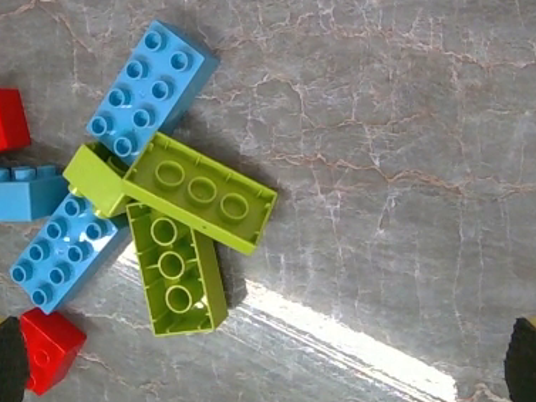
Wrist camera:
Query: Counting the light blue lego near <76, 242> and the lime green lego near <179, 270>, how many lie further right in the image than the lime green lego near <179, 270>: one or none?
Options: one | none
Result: none
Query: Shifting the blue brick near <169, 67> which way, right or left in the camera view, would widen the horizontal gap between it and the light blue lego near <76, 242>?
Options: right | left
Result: right
